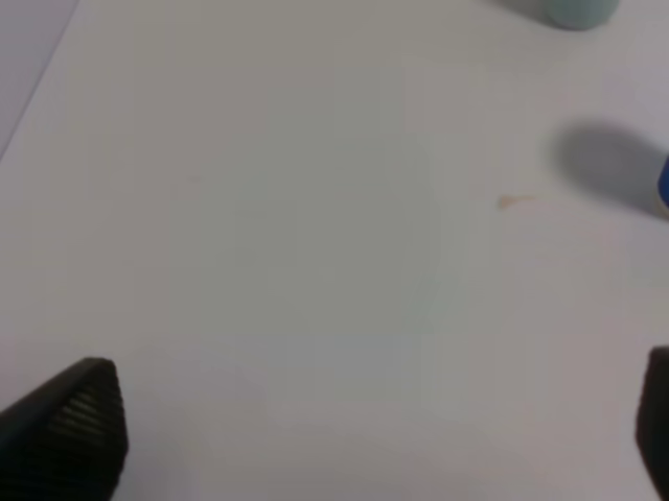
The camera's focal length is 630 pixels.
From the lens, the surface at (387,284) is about 38 centimeters away.
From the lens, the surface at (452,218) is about 42 centimeters away.
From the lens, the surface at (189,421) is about 33 centimeters away.
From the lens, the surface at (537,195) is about 43 centimeters away.
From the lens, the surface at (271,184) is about 44 centimeters away.
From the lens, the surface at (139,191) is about 43 centimeters away.
